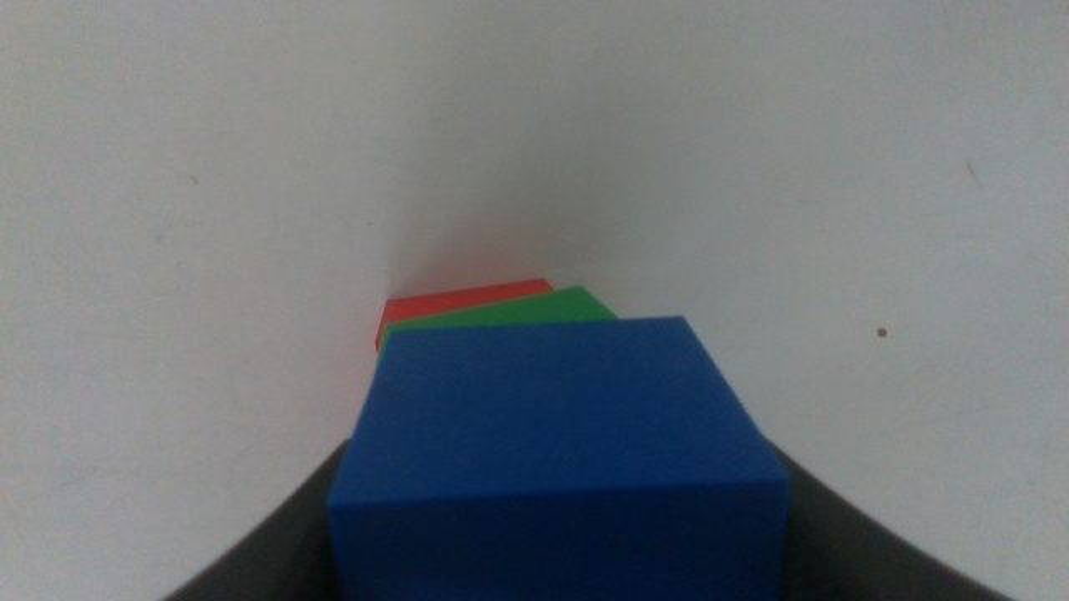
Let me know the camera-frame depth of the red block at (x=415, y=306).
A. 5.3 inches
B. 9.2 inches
B. 9.2 inches
